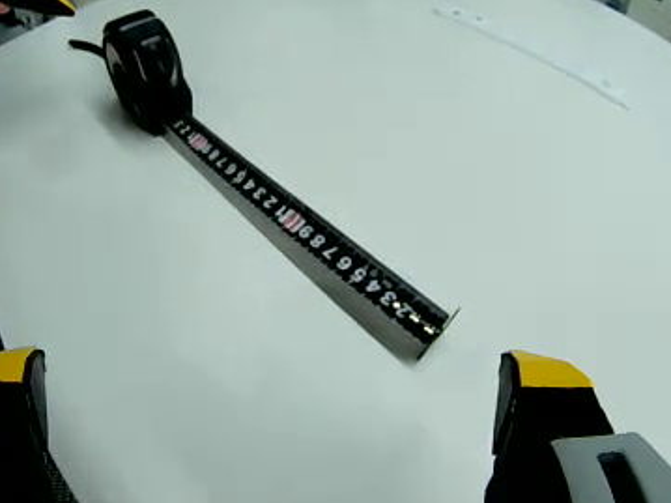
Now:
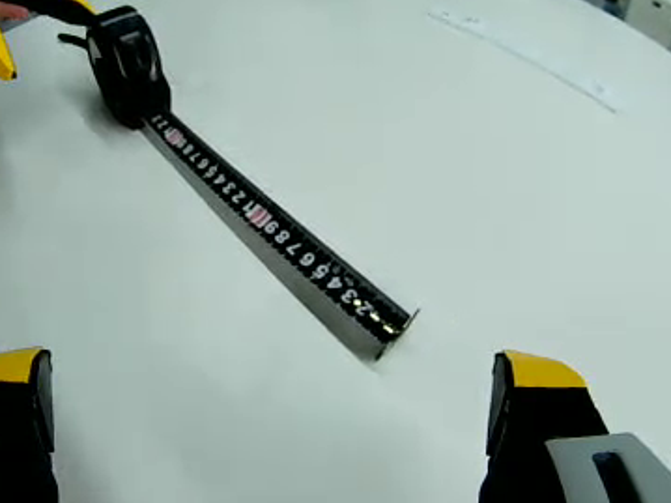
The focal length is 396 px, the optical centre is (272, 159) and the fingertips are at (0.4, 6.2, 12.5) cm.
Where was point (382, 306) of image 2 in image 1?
[422, 307]
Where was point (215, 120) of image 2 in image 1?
[238, 124]
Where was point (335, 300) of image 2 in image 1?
[375, 302]
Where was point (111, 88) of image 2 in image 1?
[129, 94]
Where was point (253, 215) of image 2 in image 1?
[286, 220]
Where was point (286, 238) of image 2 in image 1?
[322, 242]
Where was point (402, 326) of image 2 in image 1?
[441, 326]
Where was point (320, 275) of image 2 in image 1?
[358, 279]
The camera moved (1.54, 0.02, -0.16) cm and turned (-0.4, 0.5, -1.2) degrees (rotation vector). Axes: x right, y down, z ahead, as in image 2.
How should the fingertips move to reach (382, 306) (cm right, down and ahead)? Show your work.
Match in image 1: (422, 307)
Lens distortion: too large to triangulate
Depth ~ 17.4 cm
Right of the camera ~ 5.2 cm
Down from the camera ~ 7.0 cm
Offset = (right, down, depth) - fingertips = (5.2, 7.0, 17.4) - (0.4, 6.2, 12.5) = (4.8, 0.8, 4.9) cm
Between the fingers? no
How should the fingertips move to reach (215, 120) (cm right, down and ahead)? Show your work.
Match in image 1: (238, 124)
Lens distortion: small
Without the rotation = (238, 124) rotated by (0.4, -0.5, 1.2) degrees = (235, 120)
Shift in x = 235 - 215 = 20 px
Pixels from centre = 235 - 272 = -37 px
Depth = (focal length * move right - pixels from centre * move ahead) / shift = (396 * 1.54 - (-37) * (-0.16)) / 20 = (609.84 - 5.92) / 20 = 603.92 / 20 = 30.2 cm
Right of the camera = (x - centre x) * depth / focal length = (215 - 272) * 30.2 / 396 = -4.3 cm
Down from the camera = (y - centre y) * depth / focal length = (120 - 159) * 30.2 / 396 = -3.0 cm
Offset = (right, down, depth) - fingertips = (-4.3, -3.0, 30.2) - (0.4, 6.2, 12.5) = (-4.7, -9.2, 17.7) cm
Between the fingers? no
